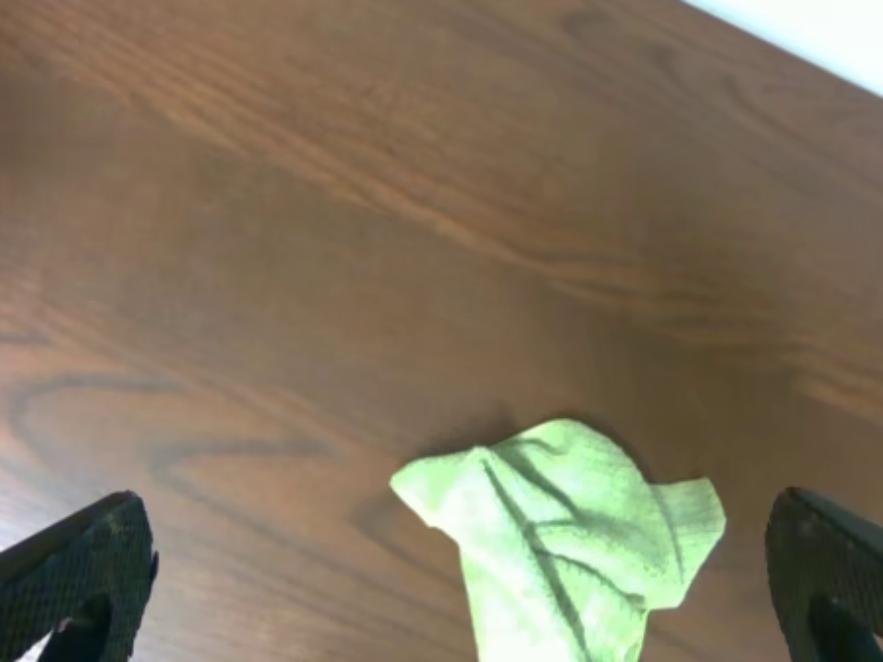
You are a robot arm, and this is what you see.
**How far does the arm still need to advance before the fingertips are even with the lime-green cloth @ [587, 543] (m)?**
That'd be 0.234 m.

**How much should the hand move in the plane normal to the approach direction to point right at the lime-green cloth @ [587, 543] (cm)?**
It's 8.6 cm right and 23.4 cm down in the gripper's frame.

